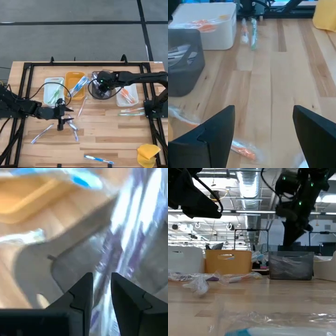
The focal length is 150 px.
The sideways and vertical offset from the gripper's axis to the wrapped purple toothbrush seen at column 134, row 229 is 37 mm to the right and 24 mm up.
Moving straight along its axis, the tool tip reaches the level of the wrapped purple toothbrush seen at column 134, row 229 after 59 mm.
